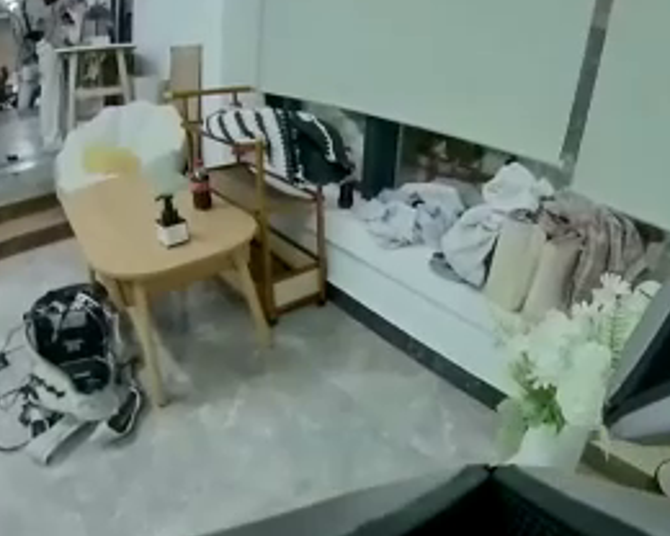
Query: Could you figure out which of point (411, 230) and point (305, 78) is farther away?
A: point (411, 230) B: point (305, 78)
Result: B
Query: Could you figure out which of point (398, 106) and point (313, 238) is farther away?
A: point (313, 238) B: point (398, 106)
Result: A
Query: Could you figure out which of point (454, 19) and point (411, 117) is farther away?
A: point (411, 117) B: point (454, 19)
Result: A
